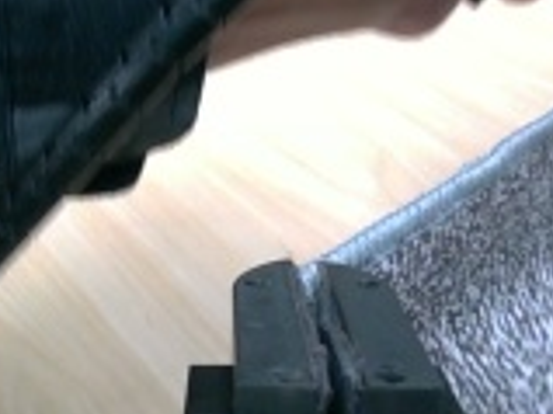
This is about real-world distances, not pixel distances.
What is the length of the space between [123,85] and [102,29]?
0.010m

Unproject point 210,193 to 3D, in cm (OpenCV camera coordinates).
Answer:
(-2.9, -0.5, 32.5)

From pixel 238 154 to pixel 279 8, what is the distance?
0.637ft

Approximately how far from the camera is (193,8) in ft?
0.431

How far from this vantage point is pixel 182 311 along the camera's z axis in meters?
0.271

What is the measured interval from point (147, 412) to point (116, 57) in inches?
5.41

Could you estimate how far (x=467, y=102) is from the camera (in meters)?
0.373

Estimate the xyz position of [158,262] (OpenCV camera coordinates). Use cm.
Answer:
(-4.6, 2.2, 29.2)

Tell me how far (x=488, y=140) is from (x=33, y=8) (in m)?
0.261

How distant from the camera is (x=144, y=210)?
316mm

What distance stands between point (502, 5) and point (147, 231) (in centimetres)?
26.5

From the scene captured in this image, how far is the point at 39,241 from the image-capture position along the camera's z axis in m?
0.302

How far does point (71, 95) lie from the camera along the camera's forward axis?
0.446 feet

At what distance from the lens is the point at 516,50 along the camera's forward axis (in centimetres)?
41.0

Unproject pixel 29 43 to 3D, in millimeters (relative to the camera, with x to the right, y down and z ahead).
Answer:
(-42, -27, 128)

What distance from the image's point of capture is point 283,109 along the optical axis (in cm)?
37.6

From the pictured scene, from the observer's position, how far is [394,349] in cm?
8.2
